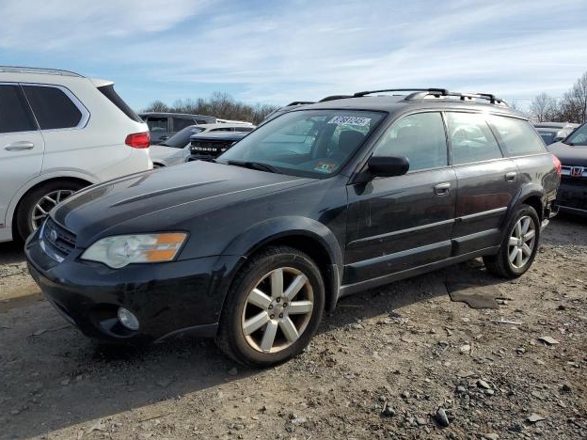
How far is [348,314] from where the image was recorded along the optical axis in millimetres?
3881

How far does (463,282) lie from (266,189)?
2.51 m

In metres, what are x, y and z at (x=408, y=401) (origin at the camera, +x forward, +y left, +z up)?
(2.74, -0.63, -1.00)

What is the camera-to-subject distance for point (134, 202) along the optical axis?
298cm

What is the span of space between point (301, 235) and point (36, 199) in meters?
3.21

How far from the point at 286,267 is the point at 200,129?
328 inches

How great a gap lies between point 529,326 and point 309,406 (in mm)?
2015

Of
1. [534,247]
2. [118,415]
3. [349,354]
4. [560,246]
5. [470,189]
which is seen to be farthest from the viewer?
[560,246]

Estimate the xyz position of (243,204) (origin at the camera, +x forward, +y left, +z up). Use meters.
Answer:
(2.87, 0.29, 0.09)

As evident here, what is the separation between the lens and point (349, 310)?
3.95 m

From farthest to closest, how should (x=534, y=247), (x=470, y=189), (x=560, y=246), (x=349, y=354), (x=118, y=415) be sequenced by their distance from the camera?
(x=560, y=246) > (x=534, y=247) > (x=470, y=189) > (x=349, y=354) > (x=118, y=415)

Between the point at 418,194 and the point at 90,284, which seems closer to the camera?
the point at 90,284

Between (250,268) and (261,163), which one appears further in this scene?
(261,163)

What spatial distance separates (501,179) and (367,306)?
5.38 ft

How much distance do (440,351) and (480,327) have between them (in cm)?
57

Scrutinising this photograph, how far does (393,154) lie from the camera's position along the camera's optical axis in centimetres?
359

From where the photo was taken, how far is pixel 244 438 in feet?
7.93

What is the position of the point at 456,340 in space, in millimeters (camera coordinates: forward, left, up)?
(3501, -1141, -845)

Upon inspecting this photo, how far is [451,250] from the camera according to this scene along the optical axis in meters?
4.01

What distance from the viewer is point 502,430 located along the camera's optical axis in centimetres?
252

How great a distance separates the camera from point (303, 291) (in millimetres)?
3103

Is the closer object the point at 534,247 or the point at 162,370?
the point at 162,370

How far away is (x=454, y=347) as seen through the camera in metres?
3.40
